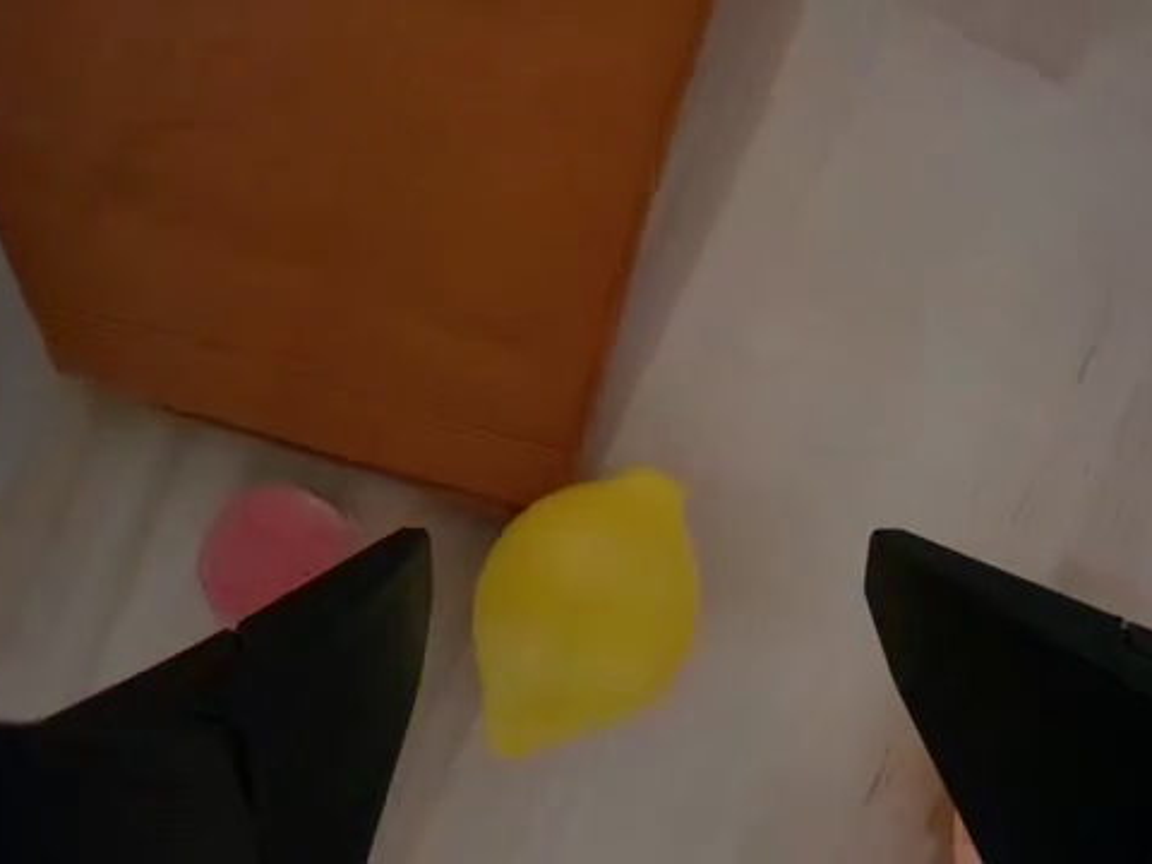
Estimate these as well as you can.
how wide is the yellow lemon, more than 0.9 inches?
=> yes
